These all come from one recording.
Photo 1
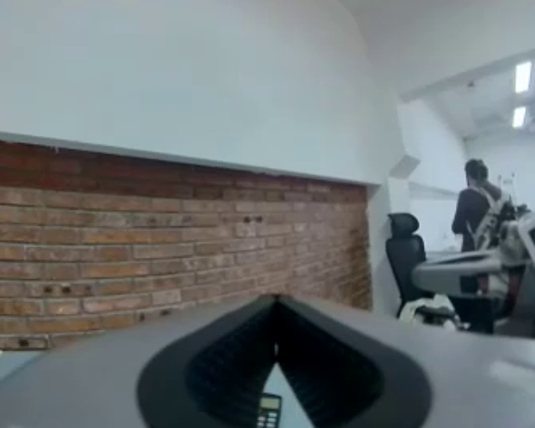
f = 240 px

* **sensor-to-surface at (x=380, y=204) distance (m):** 1.8
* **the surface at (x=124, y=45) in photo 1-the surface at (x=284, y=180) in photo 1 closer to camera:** surface at (x=124, y=45) in photo 1
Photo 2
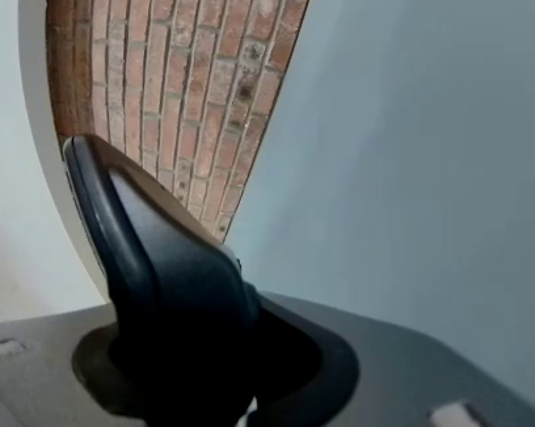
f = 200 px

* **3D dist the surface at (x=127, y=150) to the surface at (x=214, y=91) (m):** 0.3
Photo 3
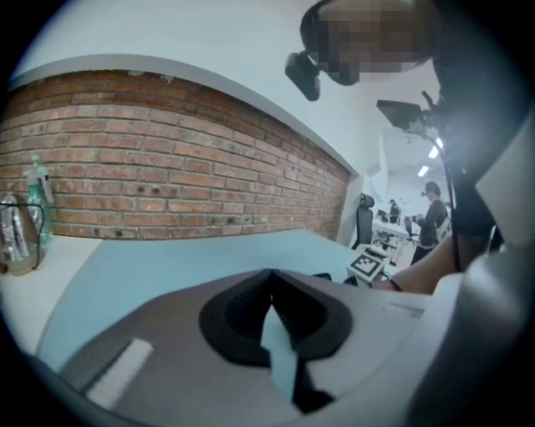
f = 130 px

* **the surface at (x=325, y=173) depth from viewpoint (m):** 1.1
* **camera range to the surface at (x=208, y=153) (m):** 0.5
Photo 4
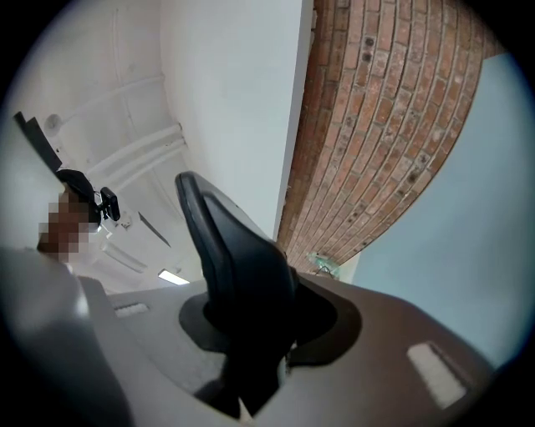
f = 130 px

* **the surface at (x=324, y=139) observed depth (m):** 0.5
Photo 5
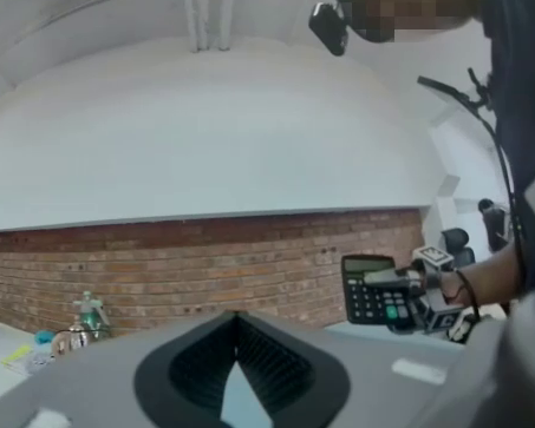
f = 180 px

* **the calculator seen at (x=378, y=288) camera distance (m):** 0.3
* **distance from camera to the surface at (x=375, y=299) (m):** 0.3
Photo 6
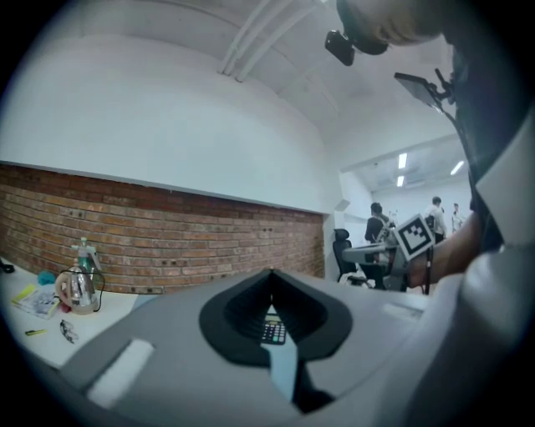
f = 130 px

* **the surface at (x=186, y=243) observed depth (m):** 0.7
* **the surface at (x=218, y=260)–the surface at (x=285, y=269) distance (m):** 0.7
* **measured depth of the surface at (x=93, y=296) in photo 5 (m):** 0.6
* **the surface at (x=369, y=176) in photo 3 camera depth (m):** 1.5
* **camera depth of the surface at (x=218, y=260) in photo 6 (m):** 0.8
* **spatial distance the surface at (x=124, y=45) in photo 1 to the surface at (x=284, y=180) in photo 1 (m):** 0.9
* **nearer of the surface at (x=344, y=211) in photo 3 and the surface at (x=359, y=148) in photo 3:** surface at (x=359, y=148) in photo 3
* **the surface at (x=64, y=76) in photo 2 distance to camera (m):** 0.3
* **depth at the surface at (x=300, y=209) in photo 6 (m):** 1.4
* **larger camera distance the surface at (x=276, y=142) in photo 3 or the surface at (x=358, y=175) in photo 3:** surface at (x=358, y=175) in photo 3
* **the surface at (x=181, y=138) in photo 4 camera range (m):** 1.1
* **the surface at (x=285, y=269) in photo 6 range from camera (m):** 1.2
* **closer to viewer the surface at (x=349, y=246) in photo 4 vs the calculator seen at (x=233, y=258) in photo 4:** calculator seen at (x=233, y=258) in photo 4
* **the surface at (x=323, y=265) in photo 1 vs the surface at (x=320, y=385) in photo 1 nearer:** surface at (x=320, y=385) in photo 1
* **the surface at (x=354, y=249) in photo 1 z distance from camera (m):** 1.7
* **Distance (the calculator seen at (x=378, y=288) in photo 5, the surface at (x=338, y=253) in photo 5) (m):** 0.8
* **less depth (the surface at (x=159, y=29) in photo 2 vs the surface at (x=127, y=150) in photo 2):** surface at (x=159, y=29) in photo 2
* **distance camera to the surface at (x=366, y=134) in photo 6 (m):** 1.4
